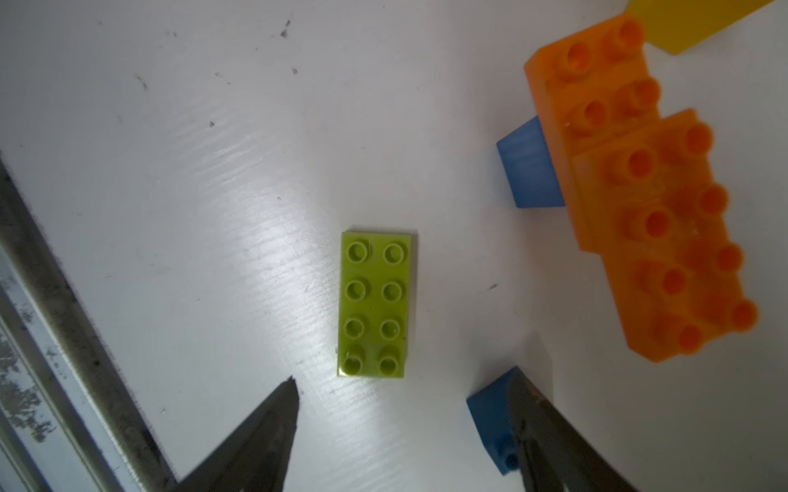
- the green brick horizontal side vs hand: left
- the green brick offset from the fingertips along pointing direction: 4 cm
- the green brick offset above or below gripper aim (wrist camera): up 1 cm
